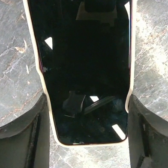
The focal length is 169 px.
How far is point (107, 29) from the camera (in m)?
0.128
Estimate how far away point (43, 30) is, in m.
0.128
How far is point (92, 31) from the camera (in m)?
0.128
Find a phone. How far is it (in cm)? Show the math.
Pixel: (83, 56)
Opposite edges: (35, 60), (134, 60)
Size in pixels = 134 − 35 = 99 px
True size ≈ 8.1 cm
Distance from the camera = focal length × true size / size in pixels = 169 × 8.1 / 99 = 13.8 cm
